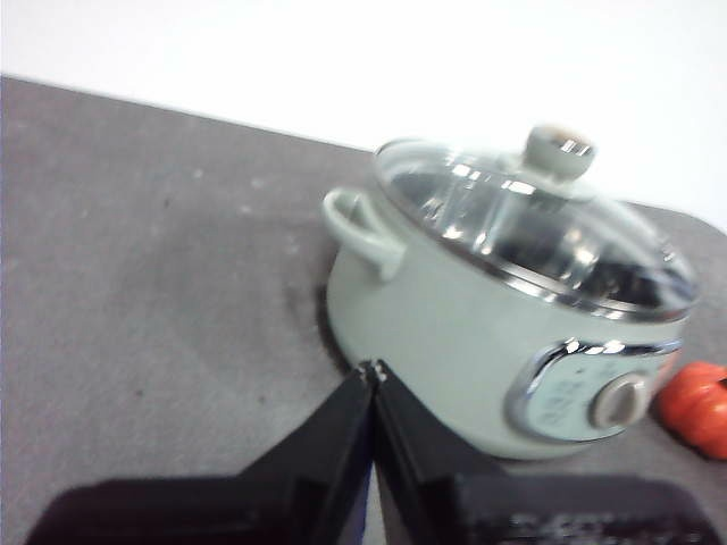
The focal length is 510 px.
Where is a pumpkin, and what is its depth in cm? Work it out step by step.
Pixel: (695, 405)
Opposite edges: (690, 363), (690, 445)
Size in pixels = 445 − 363 = 82 px
Physical size ≈ 6.8 cm
Depth = focal length × physical size / size in pixels = 510 × 6.8 / 82 = 42.3 cm
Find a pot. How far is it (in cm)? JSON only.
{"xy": [477, 342], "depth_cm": 29.3}
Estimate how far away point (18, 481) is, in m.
0.25
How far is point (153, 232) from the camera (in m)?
0.46
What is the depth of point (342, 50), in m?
0.76
